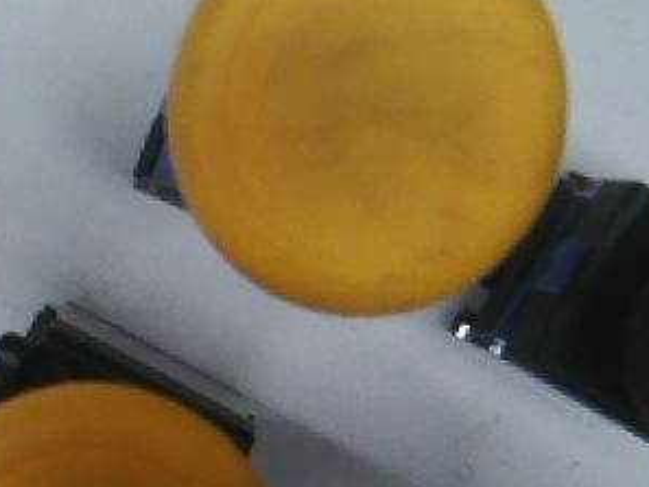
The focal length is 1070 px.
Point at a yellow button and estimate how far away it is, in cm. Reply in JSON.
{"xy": [368, 94], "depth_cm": 10.0}
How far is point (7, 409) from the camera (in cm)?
10.6
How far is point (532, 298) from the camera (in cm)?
15.7
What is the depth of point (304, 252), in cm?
10.3
